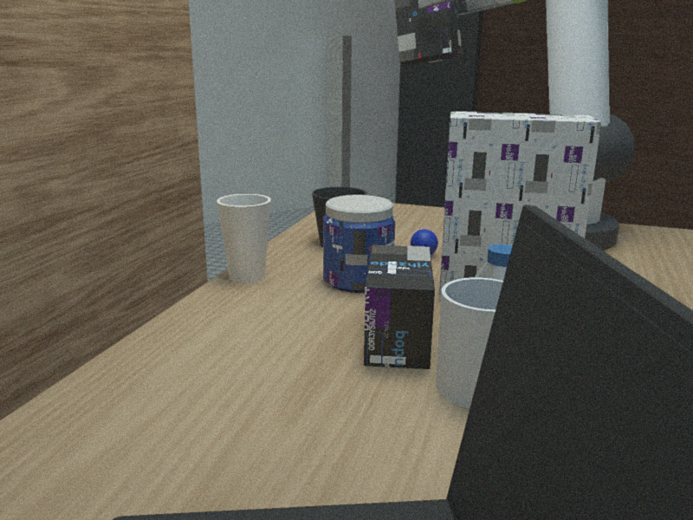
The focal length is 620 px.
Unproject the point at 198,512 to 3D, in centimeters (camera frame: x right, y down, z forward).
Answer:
(-9.2, 15.7, 38.3)

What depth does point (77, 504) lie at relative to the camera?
40.6cm

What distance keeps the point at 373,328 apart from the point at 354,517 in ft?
0.698

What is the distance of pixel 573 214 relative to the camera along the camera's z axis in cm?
67.3

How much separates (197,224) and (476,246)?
77.7 cm

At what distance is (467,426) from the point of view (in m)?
0.378

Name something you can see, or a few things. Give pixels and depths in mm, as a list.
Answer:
- cup (245, 235): 755 mm
- ball (424, 239): 862 mm
- jar (354, 238): 726 mm
- box (511, 178): 671 mm

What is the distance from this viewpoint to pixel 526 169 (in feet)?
2.183

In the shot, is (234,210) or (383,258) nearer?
(383,258)

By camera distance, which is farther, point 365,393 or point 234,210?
point 234,210

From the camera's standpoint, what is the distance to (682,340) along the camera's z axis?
0.653 feet

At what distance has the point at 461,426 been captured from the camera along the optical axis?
49.3 cm

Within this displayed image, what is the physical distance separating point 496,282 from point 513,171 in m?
0.173

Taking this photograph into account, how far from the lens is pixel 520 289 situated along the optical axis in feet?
1.070

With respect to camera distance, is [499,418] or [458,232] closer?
[499,418]

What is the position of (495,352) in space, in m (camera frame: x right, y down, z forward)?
(0.084, 0.052, 0.348)

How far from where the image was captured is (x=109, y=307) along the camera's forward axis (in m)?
1.076

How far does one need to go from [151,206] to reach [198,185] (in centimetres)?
17.0
